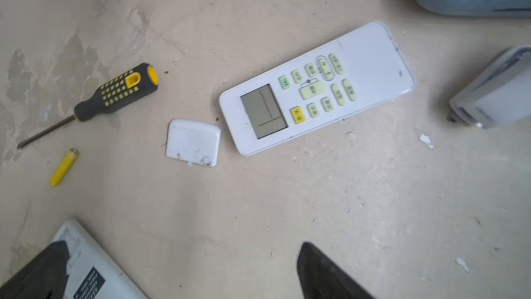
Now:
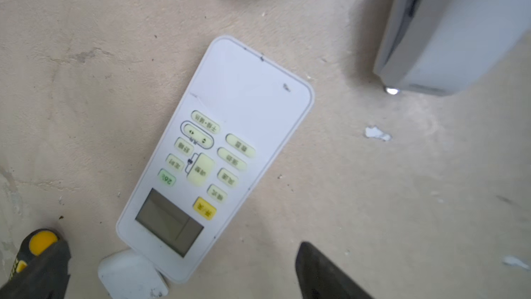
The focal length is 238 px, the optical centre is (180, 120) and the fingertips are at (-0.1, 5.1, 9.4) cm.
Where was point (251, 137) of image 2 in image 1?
[360, 89]
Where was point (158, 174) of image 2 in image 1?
[279, 77]
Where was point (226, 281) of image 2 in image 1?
[264, 181]
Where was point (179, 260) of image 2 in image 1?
[253, 140]
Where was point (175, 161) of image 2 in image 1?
[298, 75]
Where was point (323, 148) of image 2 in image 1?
[388, 131]
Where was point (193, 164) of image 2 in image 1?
[310, 84]
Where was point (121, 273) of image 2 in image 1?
[191, 132]
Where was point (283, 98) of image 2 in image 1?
[394, 78]
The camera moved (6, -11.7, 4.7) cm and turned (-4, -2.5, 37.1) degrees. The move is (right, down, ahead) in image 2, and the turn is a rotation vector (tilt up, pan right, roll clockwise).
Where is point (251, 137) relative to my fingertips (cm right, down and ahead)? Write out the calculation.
Same point in image 1: (360, 89)
Lens distortion: small
Corrected for the turn = (360, 89) rotated by (4, 2.5, -37.1) degrees = (317, -41)
Parallax in y = -41 - 137 = -178 px
Pixels from centre = -41 - 120 = -161 px
Depth = (focal length * move down - pixels from centre * move ahead) / parallax = (238 * (-11.7) - (-161) * 4.7) / (-178) = (-2784.6 - (-756.7)) / (-178) = -2027.9 / (-178) = 11.4 cm
Right of the camera = (x - centre x) * depth / focal length = (251 - 180) * 11.4 / 238 = 3.4 cm
Down from the camera = (y - centre y) * depth / focal length = (137 - 120) * 11.4 / 238 = 0.8 cm
Offset = (right, down, depth) - fingertips = (3.4, 0.8, 11.4) - (-0.1, 5.1, 9.4) = (3.5, -4.3, 2.0) cm
If I closed now, would that point be between the fingertips? no
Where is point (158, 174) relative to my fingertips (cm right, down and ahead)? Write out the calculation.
Same point in image 1: (279, 77)
Lens distortion: small
Corrected for the turn = (279, 77) rotated by (4, 2.5, -37.1) degrees = (240, 3)
Parallax in y = 3 - 174 = -171 px
Pixels from centre = 3 - 120 = -117 px
Depth = (focal length * move down - pixels from centre * move ahead) / parallax = (238 * (-11.7) - (-117) * 4.7) / (-171) = (-2784.6 - (-549.9)) / (-171) = -2234.7 / (-171) = 13.1 cm
Right of the camera: about -1.2 cm
Down from the camera: about 2.8 cm
Offset = (right, down, depth) - fingertips = (-1.2, 2.8, 13.1) - (-0.1, 5.1, 9.4) = (-1.1, -2.3, 3.7) cm
If I closed now, would that point be between the fingertips? no
